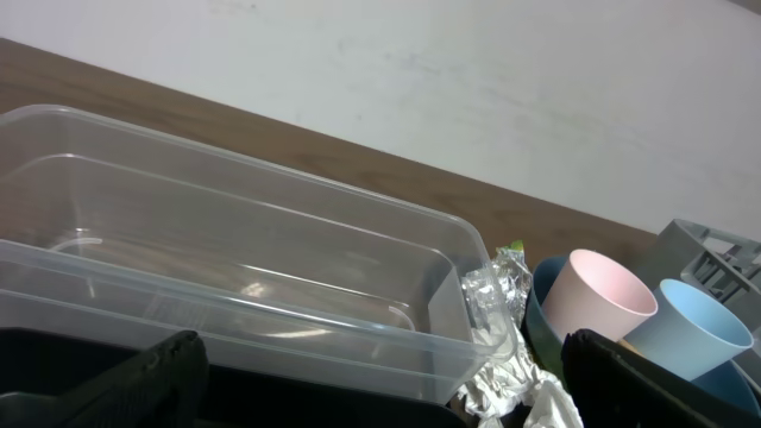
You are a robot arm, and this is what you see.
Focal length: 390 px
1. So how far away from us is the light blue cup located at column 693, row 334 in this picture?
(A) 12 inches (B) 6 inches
(A) 12 inches
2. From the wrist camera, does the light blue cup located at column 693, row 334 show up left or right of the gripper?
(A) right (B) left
(A) right
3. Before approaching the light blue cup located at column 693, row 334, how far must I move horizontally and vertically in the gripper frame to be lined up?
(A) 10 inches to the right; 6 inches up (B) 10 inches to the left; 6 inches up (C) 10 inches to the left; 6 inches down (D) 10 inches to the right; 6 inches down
(D) 10 inches to the right; 6 inches down
